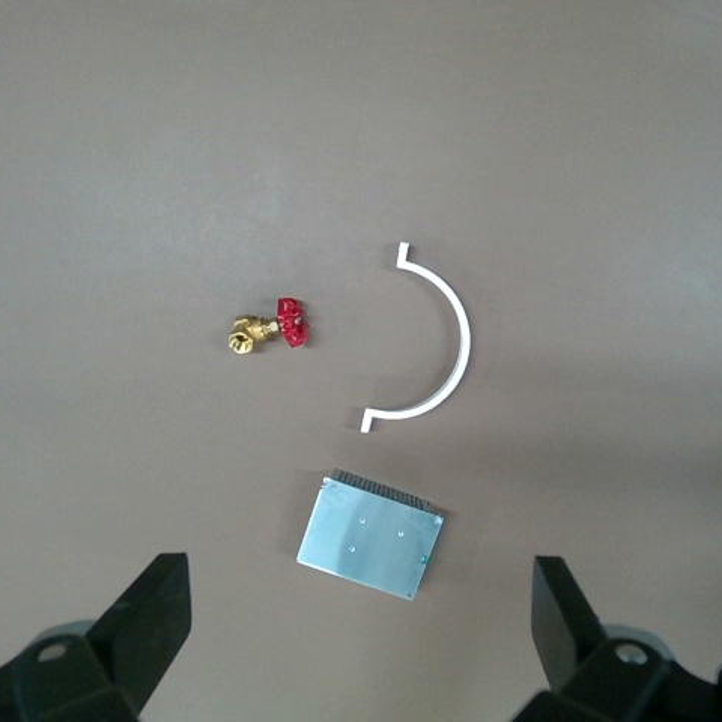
The red valve, relative to the gripper: left side or right side?
=> Left.
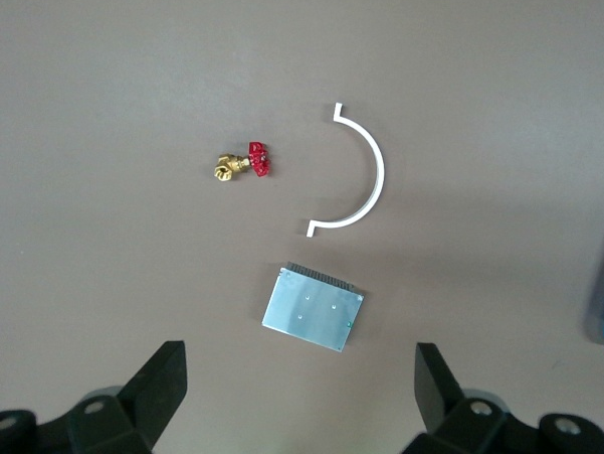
The white curved plastic bracket, relative to the gripper: left side or right side?
=> Right.
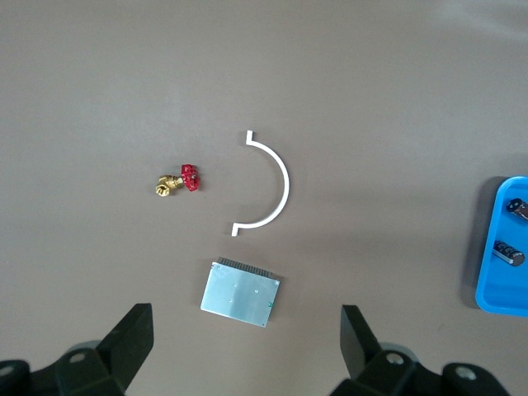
The red valve, relative to the gripper: left side or right side?
=> Left.
